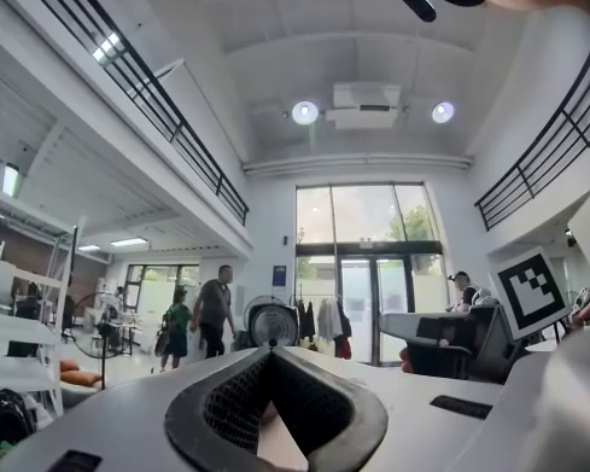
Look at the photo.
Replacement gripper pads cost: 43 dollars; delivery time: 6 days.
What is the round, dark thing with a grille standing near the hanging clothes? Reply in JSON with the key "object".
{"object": "fan"}

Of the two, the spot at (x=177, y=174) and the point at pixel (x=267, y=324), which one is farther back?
spot at (x=177, y=174)

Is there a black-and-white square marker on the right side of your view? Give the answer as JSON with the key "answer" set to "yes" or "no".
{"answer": "yes"}

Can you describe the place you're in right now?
I'm in a bright, high-ceilinged indoor space with white walls and black-railed balconies on both sides. Ahead of me are tall windows and glass doors, with some clothes hanging nearby. A few people are around, and there are shelves and fans on the floor.

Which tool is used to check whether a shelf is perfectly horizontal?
A spirit level

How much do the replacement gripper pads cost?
The replacement gripper pads cost 43 dollars.

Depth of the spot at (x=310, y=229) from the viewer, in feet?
14.7

